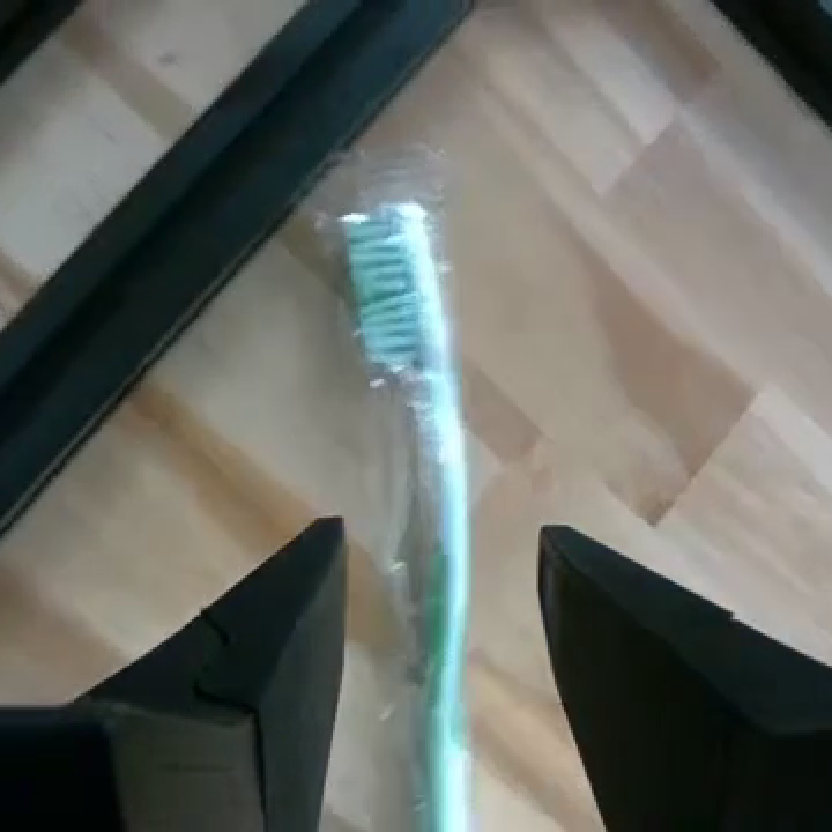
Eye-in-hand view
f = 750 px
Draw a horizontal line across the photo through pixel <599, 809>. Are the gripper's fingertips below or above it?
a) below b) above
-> b) above
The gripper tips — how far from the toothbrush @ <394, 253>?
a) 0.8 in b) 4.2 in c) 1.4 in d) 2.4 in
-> d) 2.4 in
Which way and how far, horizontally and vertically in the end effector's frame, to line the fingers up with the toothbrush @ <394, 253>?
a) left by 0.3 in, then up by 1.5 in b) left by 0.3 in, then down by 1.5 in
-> a) left by 0.3 in, then up by 1.5 in
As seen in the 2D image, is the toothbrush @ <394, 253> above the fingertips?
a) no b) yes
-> b) yes
